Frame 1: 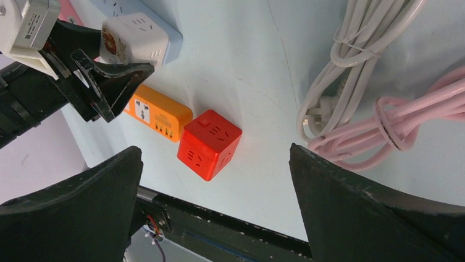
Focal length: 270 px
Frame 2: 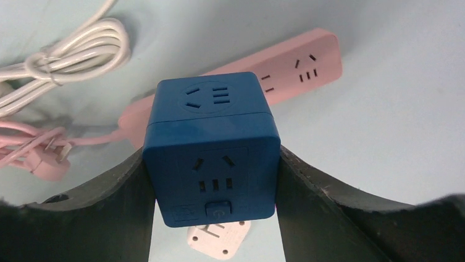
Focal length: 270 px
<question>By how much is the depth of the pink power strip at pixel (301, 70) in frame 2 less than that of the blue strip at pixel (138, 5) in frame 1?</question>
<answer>5.0 in</answer>
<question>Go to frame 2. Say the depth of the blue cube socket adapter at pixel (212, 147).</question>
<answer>4.4 in</answer>
